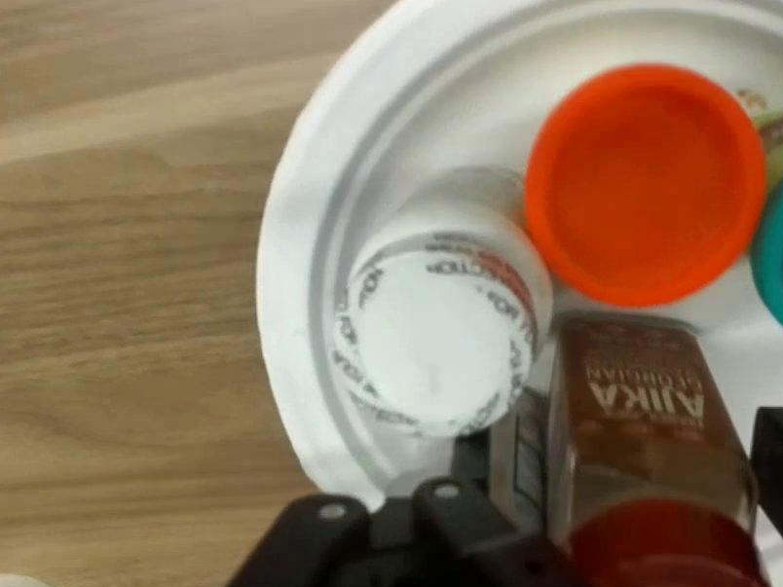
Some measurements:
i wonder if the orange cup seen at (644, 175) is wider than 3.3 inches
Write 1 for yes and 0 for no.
0
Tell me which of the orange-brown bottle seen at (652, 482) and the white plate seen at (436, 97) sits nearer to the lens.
The orange-brown bottle sits closer.
